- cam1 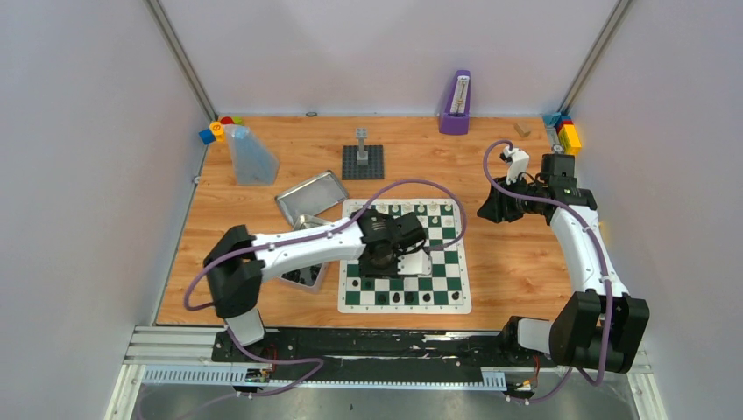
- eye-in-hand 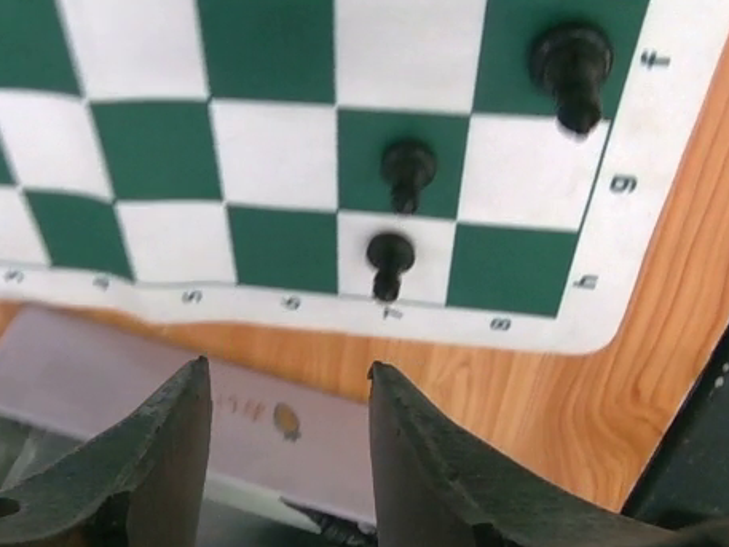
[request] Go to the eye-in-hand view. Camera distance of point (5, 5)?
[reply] 183 mm
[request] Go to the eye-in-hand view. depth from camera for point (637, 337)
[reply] 245 mm
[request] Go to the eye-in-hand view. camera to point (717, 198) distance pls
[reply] 204 mm
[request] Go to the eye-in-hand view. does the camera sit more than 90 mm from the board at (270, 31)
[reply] Yes
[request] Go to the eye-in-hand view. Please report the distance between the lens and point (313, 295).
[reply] 247 mm
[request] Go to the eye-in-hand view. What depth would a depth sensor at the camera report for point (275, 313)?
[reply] 256 mm
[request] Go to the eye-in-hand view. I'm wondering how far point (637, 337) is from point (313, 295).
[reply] 112 mm
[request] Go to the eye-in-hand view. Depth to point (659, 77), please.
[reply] 181 mm
